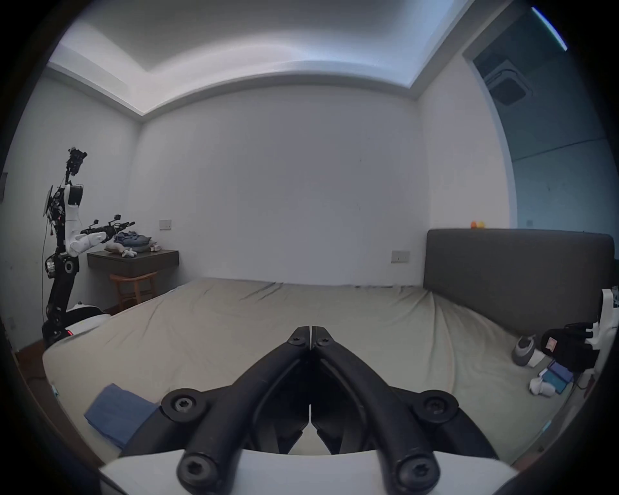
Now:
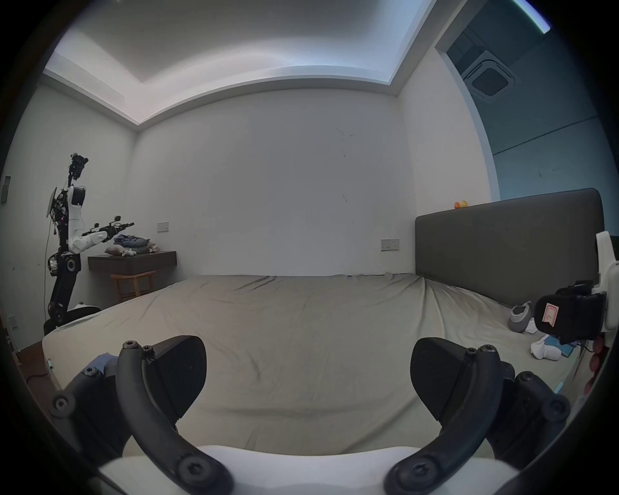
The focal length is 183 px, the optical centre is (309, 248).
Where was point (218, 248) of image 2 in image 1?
[223, 251]
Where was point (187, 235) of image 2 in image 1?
[190, 235]
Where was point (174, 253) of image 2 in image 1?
[177, 253]
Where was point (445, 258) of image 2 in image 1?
[456, 276]
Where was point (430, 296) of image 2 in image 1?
[440, 318]
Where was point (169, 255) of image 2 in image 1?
[171, 255]
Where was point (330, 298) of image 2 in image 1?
[341, 316]
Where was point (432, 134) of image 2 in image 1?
[452, 146]
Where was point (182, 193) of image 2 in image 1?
[186, 190]
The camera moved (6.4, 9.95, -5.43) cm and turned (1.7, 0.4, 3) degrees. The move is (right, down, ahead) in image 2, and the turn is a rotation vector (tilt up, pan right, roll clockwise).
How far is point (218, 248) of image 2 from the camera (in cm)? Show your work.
Same point in image 1: (223, 251)
Lens distortion: too large to triangulate
Estimated depth ≈ 149.5 cm
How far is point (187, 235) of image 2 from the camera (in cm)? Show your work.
Same point in image 1: (190, 235)
Lens distortion: too large to triangulate
Estimated depth ≈ 148.6 cm
